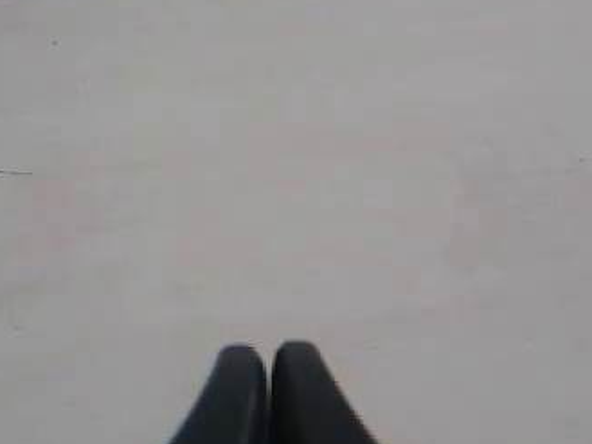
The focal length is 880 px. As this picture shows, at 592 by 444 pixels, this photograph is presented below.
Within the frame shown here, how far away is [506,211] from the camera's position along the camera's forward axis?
413mm

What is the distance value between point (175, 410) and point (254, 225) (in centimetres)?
10.9

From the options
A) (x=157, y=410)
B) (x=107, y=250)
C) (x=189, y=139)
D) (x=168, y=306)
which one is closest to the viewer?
(x=157, y=410)

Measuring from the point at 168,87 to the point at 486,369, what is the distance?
275 millimetres

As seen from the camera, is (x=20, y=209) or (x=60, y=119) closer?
(x=20, y=209)

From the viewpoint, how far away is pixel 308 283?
0.384 m

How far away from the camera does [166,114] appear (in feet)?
1.651

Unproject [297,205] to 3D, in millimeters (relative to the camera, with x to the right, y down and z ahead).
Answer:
(1, -8, 427)

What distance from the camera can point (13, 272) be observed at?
406 mm

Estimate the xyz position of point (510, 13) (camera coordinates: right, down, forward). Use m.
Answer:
(0.137, -0.134, 0.568)

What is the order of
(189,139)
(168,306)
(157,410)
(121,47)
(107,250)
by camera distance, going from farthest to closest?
(121,47)
(189,139)
(107,250)
(168,306)
(157,410)

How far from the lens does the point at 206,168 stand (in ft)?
1.506

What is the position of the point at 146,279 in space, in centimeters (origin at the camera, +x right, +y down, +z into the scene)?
(-6.7, 2.6, 39.6)

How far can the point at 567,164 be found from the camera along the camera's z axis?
436mm

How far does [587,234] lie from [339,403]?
0.320m

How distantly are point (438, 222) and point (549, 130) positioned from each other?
0.096 m

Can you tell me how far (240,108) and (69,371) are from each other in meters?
0.200

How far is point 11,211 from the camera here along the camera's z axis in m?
0.442

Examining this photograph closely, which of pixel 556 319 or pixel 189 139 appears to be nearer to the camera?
pixel 556 319

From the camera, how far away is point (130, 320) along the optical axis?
0.377m

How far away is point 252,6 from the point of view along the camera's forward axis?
60.7 cm

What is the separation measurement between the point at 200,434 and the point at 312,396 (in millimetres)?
15

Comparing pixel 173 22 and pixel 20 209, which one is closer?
pixel 20 209
